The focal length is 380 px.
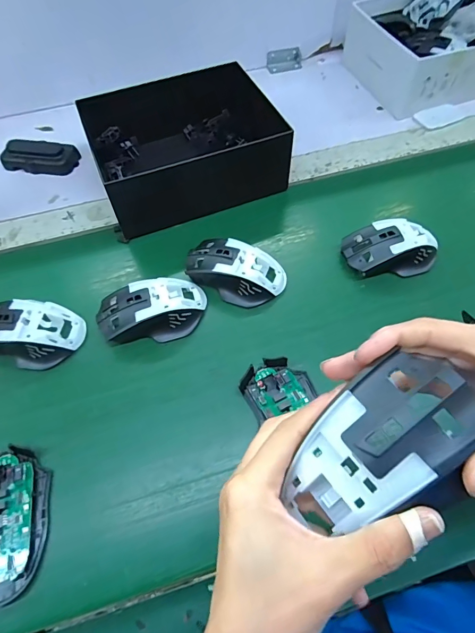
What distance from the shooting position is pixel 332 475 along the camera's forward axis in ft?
0.605

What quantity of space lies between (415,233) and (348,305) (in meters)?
0.114

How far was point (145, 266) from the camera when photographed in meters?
0.500

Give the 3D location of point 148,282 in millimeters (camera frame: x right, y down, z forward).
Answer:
(-96, -37, 413)

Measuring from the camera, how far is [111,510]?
1.079ft

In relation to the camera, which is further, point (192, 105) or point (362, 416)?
point (192, 105)

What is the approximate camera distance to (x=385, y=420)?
0.586ft

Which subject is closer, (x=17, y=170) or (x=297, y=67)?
(x=17, y=170)

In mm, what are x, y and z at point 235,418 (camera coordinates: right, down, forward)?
(-2, 99, 370)

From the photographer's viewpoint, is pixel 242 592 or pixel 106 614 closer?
pixel 242 592

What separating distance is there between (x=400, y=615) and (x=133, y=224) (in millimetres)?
510

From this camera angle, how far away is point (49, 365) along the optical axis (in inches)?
15.61

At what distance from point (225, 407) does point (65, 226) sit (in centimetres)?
32.2

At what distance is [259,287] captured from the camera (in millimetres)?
421

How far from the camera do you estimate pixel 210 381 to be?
1.275ft

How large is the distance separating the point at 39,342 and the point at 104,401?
3.49 inches

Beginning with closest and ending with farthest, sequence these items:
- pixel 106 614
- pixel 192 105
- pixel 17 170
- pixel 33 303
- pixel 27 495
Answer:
pixel 106 614 < pixel 27 495 < pixel 33 303 < pixel 17 170 < pixel 192 105

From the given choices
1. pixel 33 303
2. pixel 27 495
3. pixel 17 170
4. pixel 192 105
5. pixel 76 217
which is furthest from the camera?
pixel 192 105

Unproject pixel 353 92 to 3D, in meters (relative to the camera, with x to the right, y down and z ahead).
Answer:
(0.194, -0.375, 0.640)

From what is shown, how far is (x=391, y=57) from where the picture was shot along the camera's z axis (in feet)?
1.845

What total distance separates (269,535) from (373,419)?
7.3cm

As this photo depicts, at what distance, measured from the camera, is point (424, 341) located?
0.654 ft

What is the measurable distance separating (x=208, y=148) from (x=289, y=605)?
546 mm
